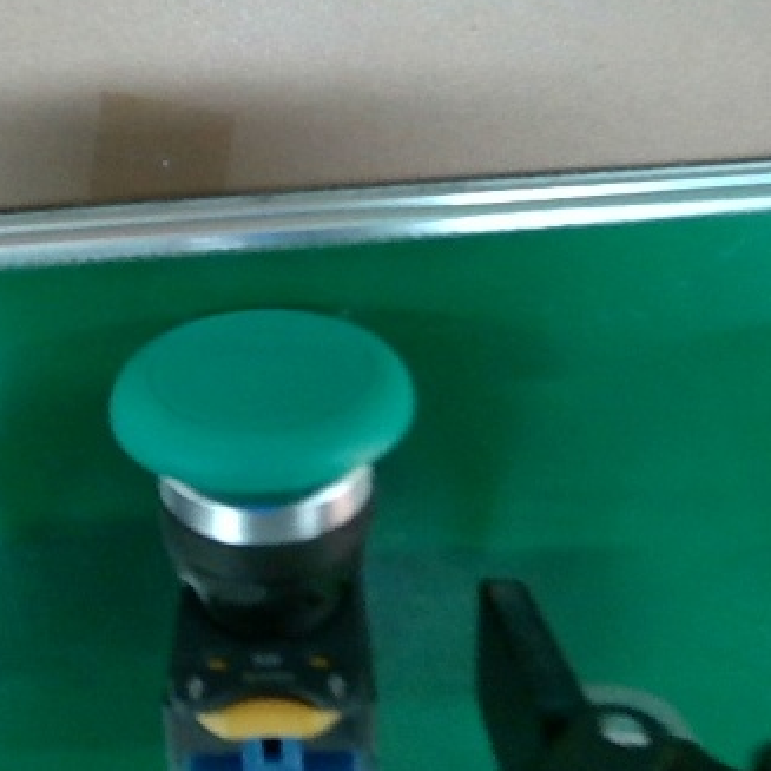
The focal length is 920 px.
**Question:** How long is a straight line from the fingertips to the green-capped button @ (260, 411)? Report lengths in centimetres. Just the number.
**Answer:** 5.4

